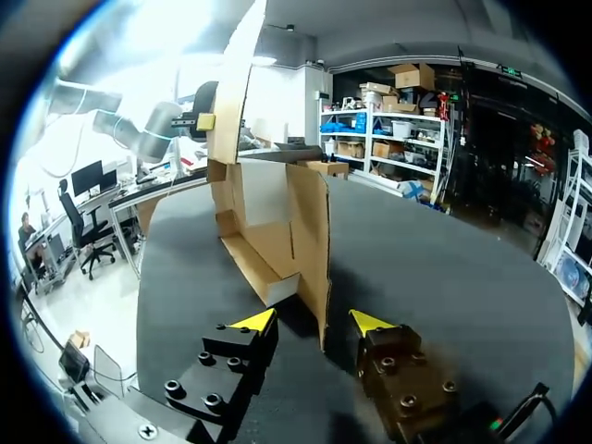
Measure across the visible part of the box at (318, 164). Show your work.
Physical span ≈ 58.0 cm
Edge pixels: (301, 161), (348, 171)
Span in pixels = sqrt((348 - 301)^2 + (171 - 161)^2) = 48 px
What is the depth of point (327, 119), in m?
3.336
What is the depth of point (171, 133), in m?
0.362
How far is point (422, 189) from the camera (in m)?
2.139
